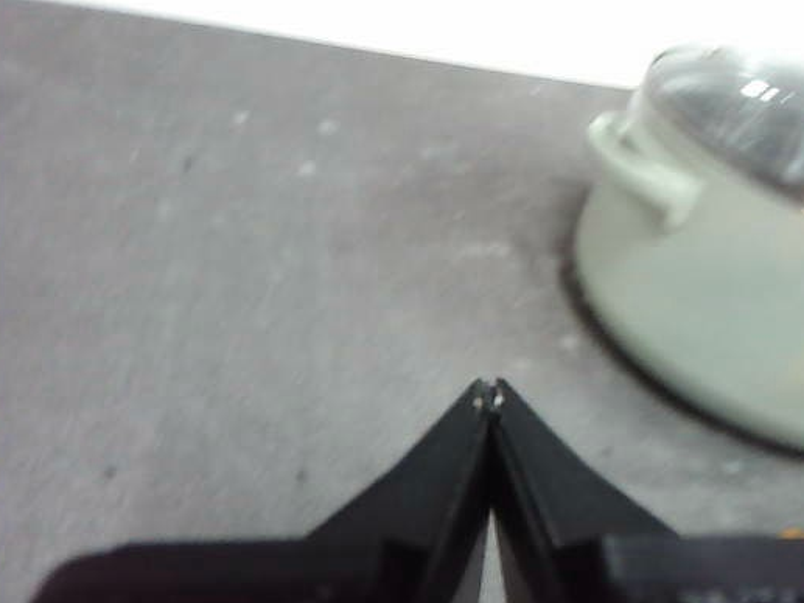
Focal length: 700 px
1. How much does the wrist need to advance for the fingertips to be even with the pot at (x=759, y=306) (inches)? Round it. Just the number.
7
2. Whether the pot at (x=759, y=306) is to the gripper's right. Write 1 for yes and 0 for no.
1
